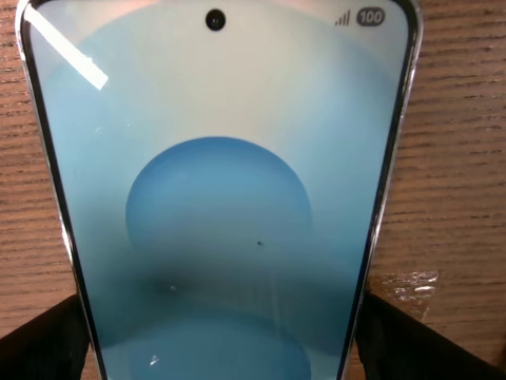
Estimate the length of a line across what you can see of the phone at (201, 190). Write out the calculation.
True size ≈ 7.2 cm
Edge pixels: (55, 190), (386, 190)
Size in the image = 386 − 55 = 331 px
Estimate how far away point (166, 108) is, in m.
0.067
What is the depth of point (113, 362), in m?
0.095
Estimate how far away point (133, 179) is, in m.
0.072
